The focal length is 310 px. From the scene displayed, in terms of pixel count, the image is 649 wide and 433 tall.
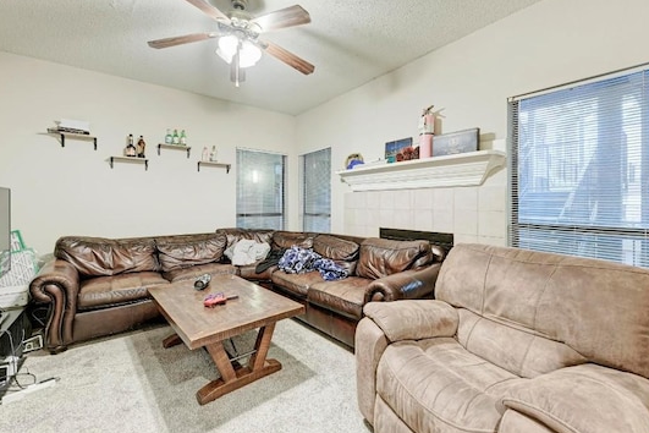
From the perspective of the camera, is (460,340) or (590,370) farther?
(460,340)

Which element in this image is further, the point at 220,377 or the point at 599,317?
the point at 220,377

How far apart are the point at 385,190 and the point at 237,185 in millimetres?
2337

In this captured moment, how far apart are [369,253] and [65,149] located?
3.50m

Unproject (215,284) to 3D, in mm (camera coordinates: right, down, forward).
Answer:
(-955, 587, 2820)

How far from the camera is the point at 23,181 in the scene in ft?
10.8

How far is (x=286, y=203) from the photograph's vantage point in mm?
5263

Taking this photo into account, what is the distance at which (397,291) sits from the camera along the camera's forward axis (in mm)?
2311

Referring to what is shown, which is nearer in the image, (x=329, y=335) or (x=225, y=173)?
(x=329, y=335)

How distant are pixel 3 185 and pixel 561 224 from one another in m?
5.06

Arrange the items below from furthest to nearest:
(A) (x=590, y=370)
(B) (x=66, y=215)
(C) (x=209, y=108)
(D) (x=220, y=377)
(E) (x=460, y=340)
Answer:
(C) (x=209, y=108) → (B) (x=66, y=215) → (D) (x=220, y=377) → (E) (x=460, y=340) → (A) (x=590, y=370)

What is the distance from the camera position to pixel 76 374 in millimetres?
2325

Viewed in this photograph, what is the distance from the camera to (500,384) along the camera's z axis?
147 centimetres

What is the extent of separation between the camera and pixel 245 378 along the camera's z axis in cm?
218

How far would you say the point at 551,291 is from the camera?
1.62 metres

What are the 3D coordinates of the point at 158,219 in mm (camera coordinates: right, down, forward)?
(-2143, 24, 4099)

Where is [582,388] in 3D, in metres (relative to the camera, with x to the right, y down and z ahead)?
(0.92, 0.61, 1.14)

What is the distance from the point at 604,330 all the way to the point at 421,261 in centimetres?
148

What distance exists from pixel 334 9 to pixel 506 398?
263 centimetres

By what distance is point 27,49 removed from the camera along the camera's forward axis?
3.07m

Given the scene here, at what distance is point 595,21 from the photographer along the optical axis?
2.04 m

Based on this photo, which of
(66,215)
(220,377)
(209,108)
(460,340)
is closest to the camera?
(460,340)

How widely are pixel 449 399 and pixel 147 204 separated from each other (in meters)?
3.94
